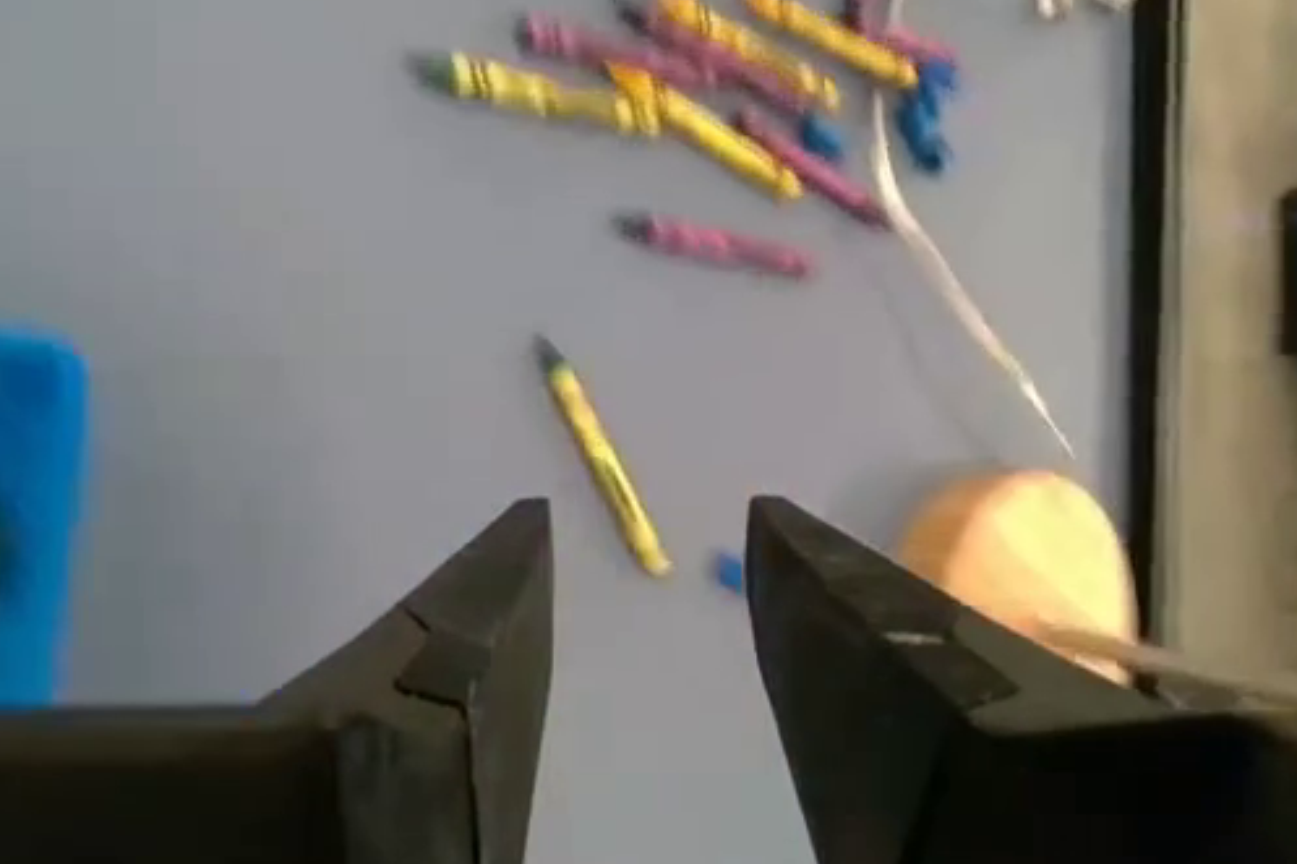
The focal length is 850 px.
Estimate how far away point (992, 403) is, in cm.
40.1
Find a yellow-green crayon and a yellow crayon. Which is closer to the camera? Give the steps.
Yellow-green crayon: pixel (478, 79), depth ≈ 27.1 cm
Yellow crayon: pixel (872, 58), depth ≈ 35.0 cm
Compare the depths: 27.1 < 35.0
Closer to the camera: yellow-green crayon
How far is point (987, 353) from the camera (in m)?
0.400
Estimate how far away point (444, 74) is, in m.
0.268
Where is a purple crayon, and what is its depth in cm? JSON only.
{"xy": [815, 170], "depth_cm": 33.9}
